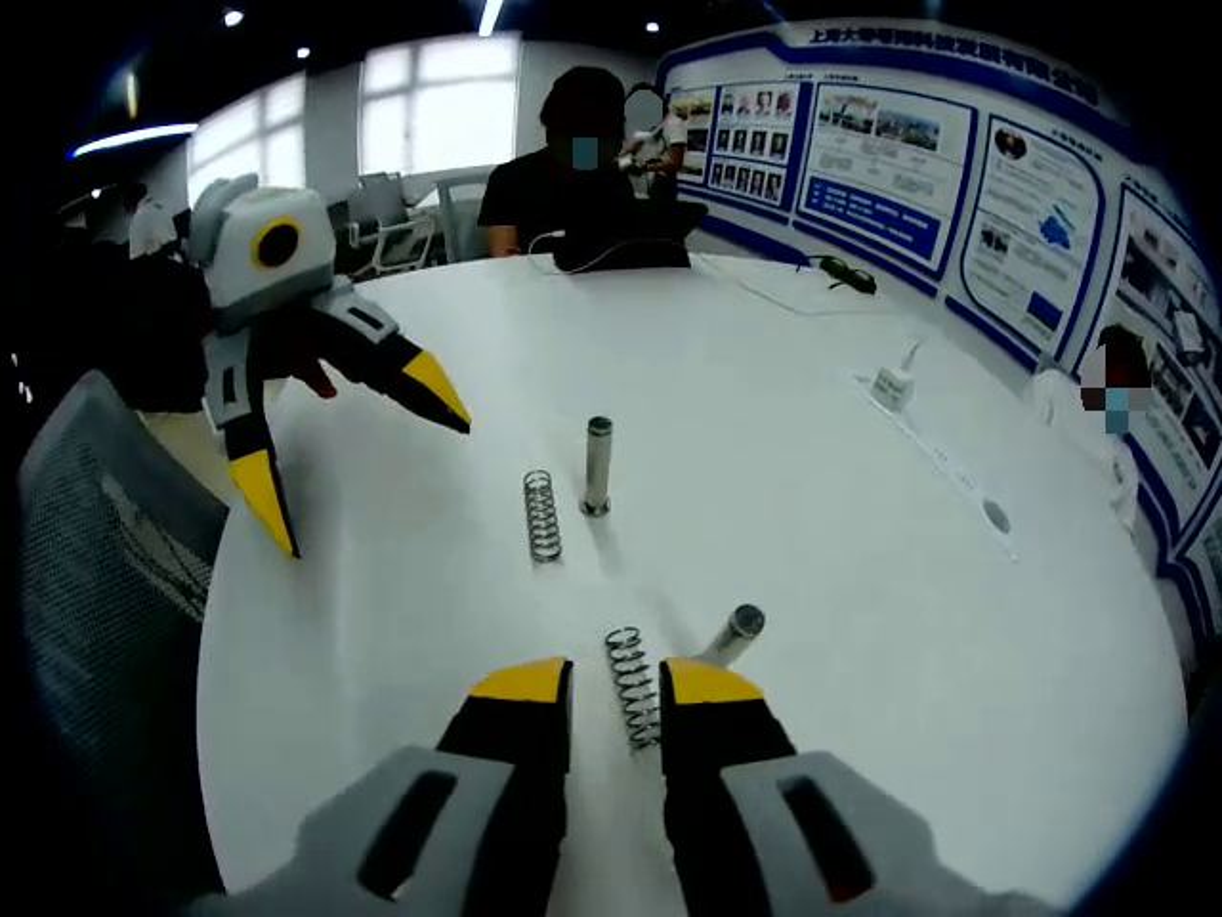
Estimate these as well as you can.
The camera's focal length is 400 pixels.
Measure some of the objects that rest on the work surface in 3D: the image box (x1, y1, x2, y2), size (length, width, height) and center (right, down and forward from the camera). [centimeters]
- silver metal pin: [580, 416, 613, 518], [1.3, 0.9, 5.7], [-0.6, 0.7, 20.0] cm

